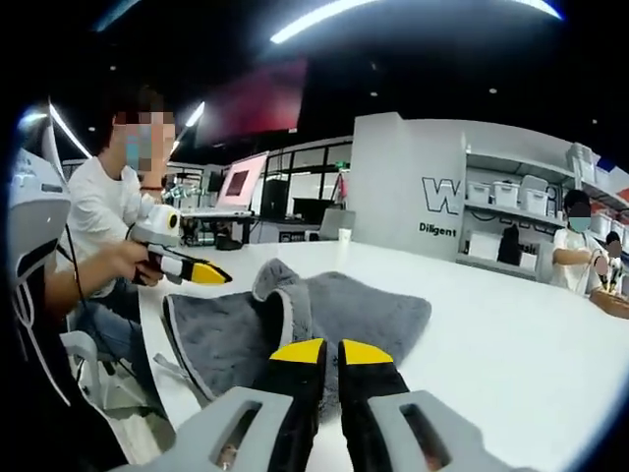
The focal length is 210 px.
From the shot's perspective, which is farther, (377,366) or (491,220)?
(491,220)

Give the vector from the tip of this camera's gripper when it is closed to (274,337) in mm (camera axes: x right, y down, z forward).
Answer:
(-67, 50, 87)

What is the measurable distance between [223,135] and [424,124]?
9.450ft

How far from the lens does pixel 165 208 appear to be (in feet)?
0.851

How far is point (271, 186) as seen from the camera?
2985 millimetres

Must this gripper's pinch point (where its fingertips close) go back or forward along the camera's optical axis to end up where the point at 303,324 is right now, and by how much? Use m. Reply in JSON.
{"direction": "forward", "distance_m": 0.027}

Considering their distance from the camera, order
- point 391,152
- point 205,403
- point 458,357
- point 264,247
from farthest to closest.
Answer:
1. point 391,152
2. point 264,247
3. point 458,357
4. point 205,403

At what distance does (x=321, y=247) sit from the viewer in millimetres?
1005

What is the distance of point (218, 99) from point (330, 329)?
1.094 meters

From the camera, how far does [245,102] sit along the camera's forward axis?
680mm

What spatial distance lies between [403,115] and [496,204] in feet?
6.391

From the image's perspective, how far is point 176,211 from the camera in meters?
0.281

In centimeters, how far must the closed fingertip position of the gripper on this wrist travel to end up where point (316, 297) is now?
22.2

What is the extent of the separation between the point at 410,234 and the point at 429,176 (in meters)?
0.863

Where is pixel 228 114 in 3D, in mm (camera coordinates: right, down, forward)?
(-420, -577, 716)

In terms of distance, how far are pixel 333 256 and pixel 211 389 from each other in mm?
716

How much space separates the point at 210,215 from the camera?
607mm

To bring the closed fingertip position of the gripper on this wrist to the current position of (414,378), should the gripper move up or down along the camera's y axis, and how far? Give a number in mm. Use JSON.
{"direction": "down", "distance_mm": 90}

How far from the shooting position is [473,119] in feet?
6.483

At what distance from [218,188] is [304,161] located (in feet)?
7.475

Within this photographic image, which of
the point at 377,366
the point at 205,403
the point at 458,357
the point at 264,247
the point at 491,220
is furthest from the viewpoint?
the point at 491,220

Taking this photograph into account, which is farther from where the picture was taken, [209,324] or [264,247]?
[264,247]

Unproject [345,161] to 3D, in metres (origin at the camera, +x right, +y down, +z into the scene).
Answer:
(0.430, -1.631, 3.836)

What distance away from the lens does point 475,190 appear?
175.9 centimetres

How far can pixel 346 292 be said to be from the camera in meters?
0.367

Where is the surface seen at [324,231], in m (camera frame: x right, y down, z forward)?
(0.017, -0.177, 2.752)

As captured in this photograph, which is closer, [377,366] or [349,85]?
[377,366]
